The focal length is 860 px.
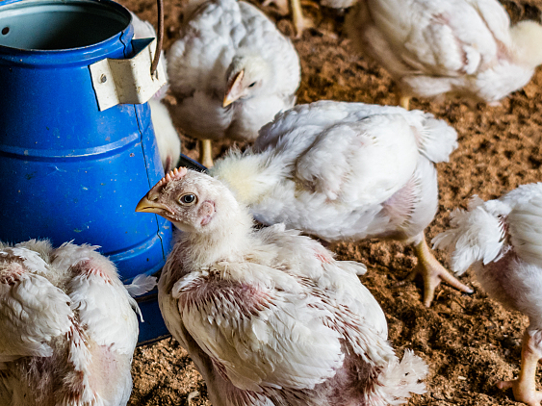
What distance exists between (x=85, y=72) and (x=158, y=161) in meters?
0.50

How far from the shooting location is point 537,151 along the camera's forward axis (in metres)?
4.17

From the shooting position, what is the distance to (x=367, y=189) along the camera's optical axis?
9.38 feet

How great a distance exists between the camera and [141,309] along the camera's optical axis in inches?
105

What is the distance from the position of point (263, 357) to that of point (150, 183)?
84cm

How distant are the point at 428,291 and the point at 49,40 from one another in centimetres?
166

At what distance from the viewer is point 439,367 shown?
2.98 m

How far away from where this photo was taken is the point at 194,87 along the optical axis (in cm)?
350

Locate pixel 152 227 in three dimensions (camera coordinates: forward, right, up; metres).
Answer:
(2.79, -0.39, -0.08)

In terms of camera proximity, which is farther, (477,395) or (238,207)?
(477,395)

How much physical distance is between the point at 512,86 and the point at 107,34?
208cm

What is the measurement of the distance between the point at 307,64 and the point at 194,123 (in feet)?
4.32

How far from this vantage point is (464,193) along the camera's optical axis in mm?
3820

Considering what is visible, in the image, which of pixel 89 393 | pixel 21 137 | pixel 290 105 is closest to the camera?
pixel 89 393

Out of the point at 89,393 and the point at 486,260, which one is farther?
the point at 486,260

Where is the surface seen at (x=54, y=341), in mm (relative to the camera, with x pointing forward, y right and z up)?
(2005, -514, -329)

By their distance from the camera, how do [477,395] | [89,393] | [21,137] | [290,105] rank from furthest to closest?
[290,105]
[477,395]
[21,137]
[89,393]

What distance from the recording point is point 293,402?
7.16 feet

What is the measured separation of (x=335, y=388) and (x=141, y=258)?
0.86m

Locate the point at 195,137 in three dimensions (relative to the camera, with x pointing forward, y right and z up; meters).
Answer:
(3.72, -0.33, 0.29)

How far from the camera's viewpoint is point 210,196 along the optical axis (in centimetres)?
224

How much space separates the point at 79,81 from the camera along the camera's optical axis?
235 centimetres

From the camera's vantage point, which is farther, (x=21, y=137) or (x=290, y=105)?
(x=290, y=105)
